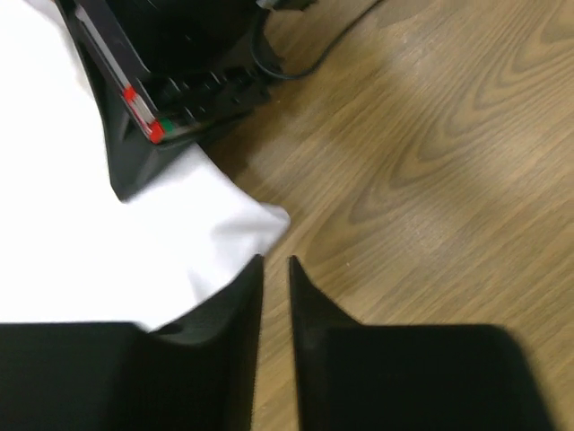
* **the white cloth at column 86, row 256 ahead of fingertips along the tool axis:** 3.0 cm
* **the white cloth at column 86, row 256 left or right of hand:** left
